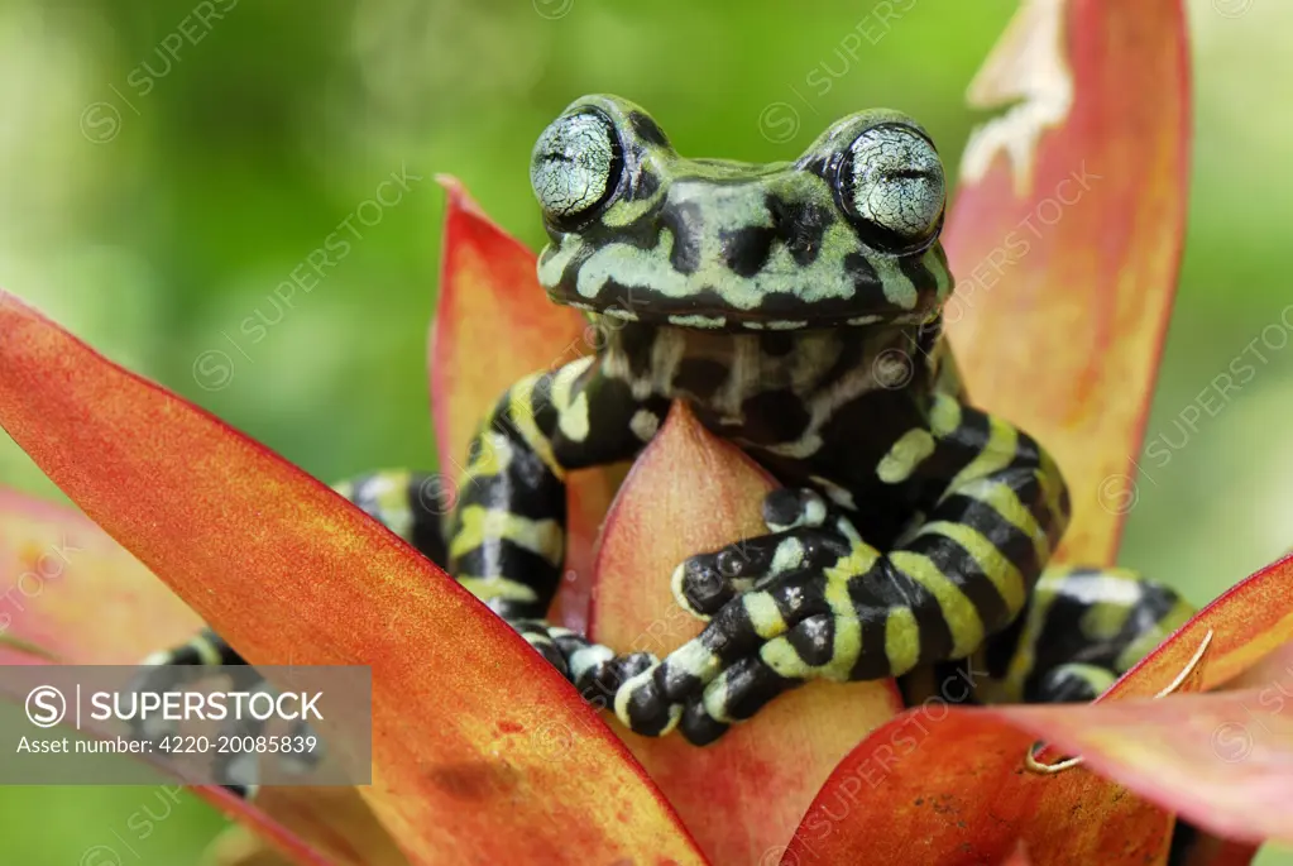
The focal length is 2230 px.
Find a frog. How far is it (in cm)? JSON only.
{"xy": [801, 405], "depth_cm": 9.4}
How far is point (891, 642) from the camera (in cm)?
9.0
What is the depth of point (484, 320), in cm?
11.0
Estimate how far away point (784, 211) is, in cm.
8.7
